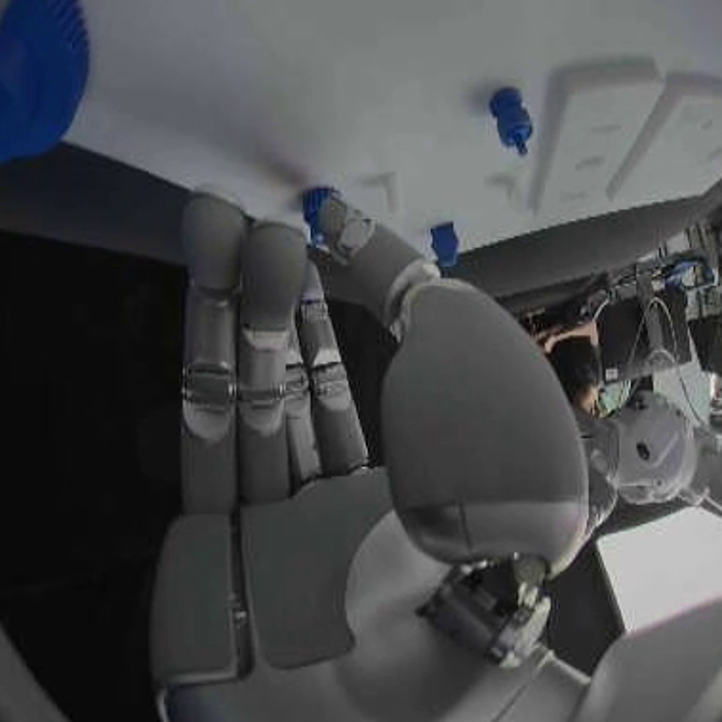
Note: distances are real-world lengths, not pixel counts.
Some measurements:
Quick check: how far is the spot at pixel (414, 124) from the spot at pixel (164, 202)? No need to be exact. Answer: Going straight from the spot at pixel (414, 124) to the spot at pixel (164, 202) covers 5 in.
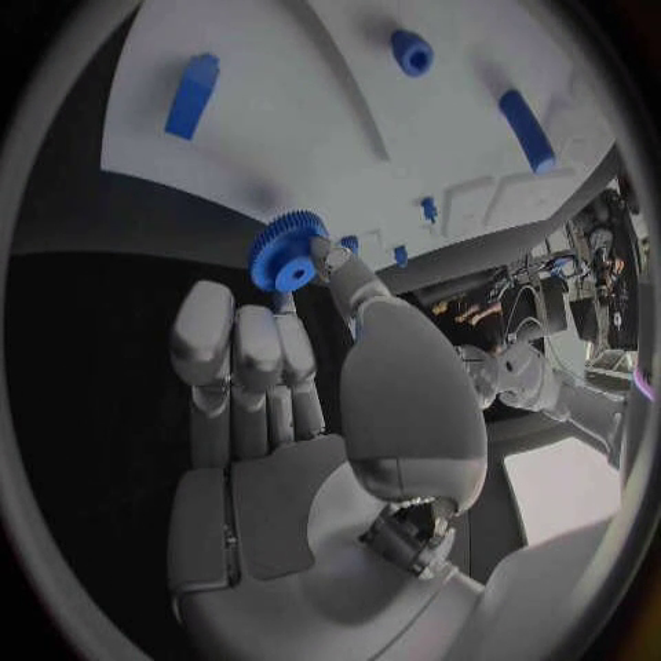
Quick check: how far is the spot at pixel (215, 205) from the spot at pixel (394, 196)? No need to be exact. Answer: Going straight from the spot at pixel (215, 205) to the spot at pixel (394, 196) covers 6 in.
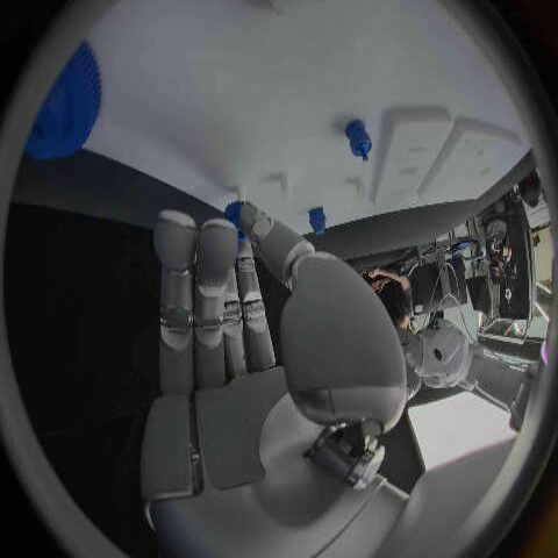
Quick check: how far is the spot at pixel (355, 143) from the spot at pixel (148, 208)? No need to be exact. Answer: Going straight from the spot at pixel (355, 143) to the spot at pixel (148, 208) covers 8 in.
